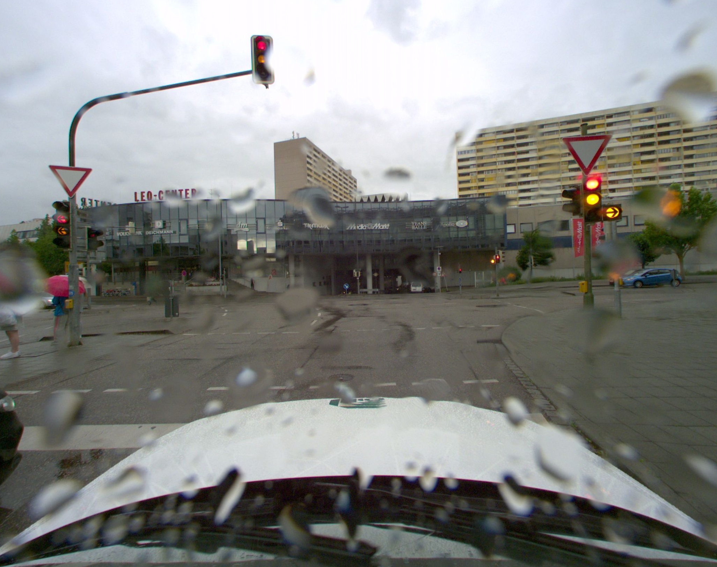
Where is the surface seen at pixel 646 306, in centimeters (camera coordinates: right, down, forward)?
(1094, 82, 1311)

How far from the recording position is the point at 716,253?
4472cm

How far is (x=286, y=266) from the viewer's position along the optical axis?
44.4 meters

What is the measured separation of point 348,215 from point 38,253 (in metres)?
49.2

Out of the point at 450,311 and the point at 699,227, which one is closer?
the point at 450,311

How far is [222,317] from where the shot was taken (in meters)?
14.8

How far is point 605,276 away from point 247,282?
4542cm

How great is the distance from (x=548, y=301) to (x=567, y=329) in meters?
9.83

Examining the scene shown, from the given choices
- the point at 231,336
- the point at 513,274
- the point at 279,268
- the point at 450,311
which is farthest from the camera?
the point at 279,268

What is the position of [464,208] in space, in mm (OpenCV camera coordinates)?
(14590, -10249, 46749)

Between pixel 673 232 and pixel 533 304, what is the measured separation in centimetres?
2935

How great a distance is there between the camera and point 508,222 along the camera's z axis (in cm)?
5206

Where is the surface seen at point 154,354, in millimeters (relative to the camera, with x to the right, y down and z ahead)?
(-4163, 1420, 6878)

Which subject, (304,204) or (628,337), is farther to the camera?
(304,204)

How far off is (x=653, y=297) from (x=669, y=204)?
77.6 ft

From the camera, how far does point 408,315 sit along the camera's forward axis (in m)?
13.1

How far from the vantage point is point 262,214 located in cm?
4295

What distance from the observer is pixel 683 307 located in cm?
1205

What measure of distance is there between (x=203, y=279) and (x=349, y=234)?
65.7ft

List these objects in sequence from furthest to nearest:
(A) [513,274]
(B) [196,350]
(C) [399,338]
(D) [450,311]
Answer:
(A) [513,274], (D) [450,311], (C) [399,338], (B) [196,350]

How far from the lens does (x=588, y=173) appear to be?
6.20 metres

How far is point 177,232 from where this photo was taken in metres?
41.8

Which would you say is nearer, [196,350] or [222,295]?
[196,350]
